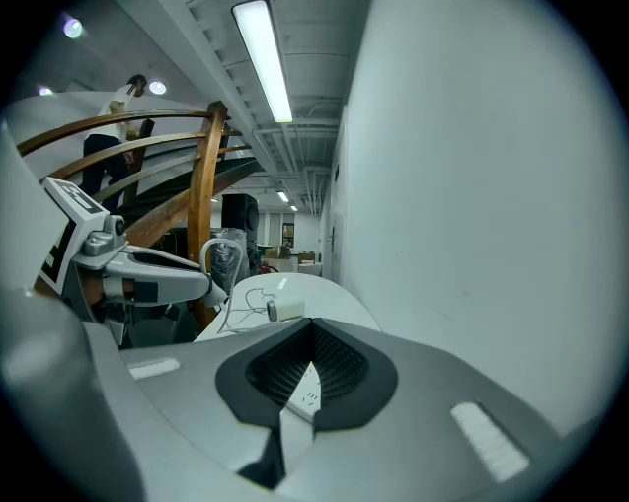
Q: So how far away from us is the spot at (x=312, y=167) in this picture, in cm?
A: 230.0
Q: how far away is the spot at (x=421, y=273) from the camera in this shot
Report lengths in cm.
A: 26.9
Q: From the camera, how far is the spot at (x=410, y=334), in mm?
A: 275
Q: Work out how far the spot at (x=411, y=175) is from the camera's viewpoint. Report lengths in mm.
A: 295
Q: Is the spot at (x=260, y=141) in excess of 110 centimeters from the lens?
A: Yes.
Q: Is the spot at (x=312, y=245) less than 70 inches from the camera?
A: No.
